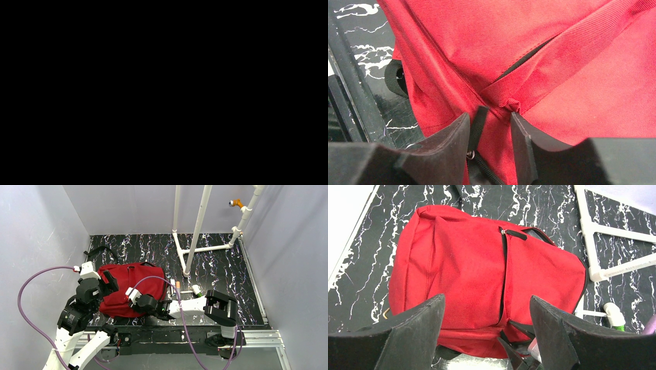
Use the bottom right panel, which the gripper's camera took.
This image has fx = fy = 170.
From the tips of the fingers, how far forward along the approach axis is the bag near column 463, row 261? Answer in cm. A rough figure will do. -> 15 centimeters.
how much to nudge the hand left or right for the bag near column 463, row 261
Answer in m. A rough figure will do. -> Left 0.05 meters.
